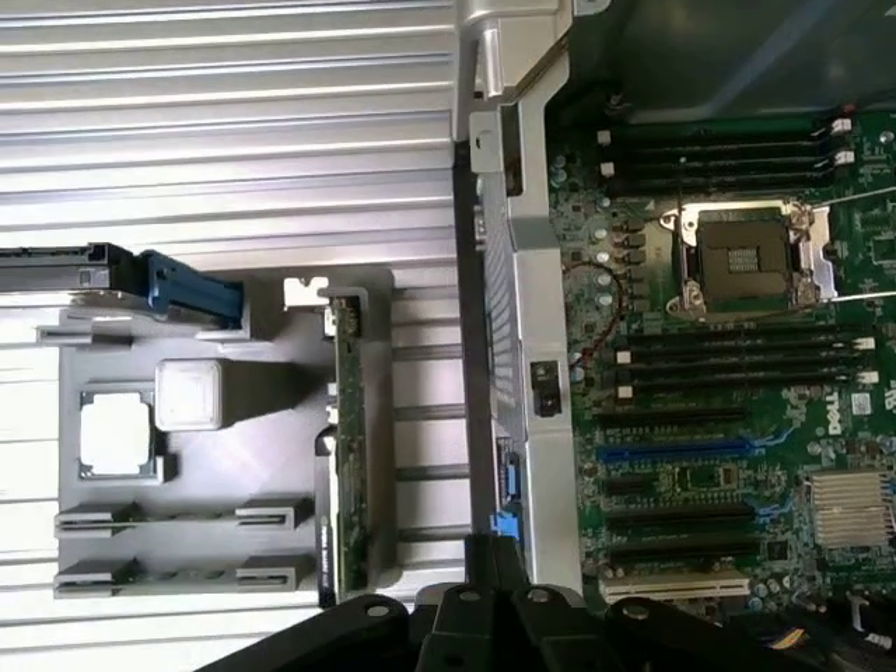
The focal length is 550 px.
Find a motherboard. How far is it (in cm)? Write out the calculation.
Location: (730, 245)
Edge pixels: (721, 123), (744, 611)
Size in pixels = sqrt((744 - 721)**2 + (611 - 123)**2) = 489 px
Physical size ~ 30.8 cm
Depth = focal length * physical size / size in pixels = 550 * 30.8 / 489 = 34.6 cm
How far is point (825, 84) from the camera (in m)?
0.316
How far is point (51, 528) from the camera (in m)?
0.359
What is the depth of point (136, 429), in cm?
34.2
